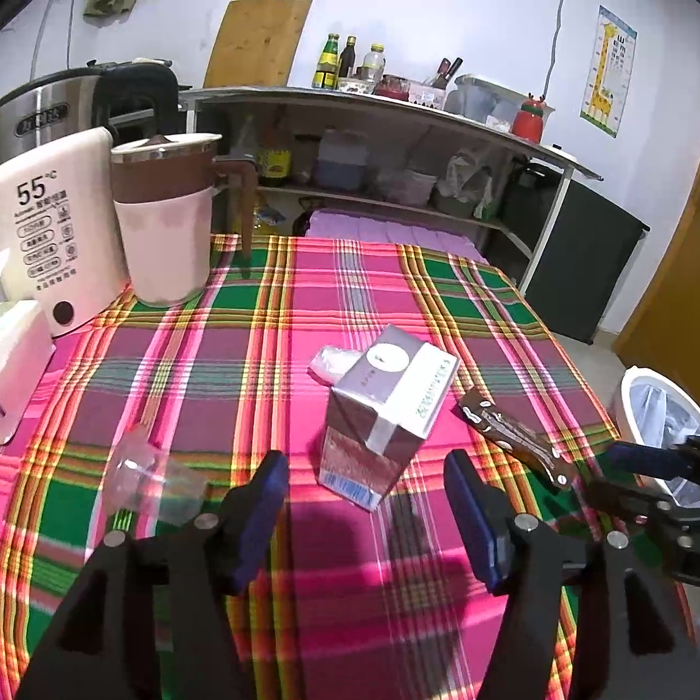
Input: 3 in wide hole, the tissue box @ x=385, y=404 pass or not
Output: yes
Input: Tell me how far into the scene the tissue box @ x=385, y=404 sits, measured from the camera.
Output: 111 mm
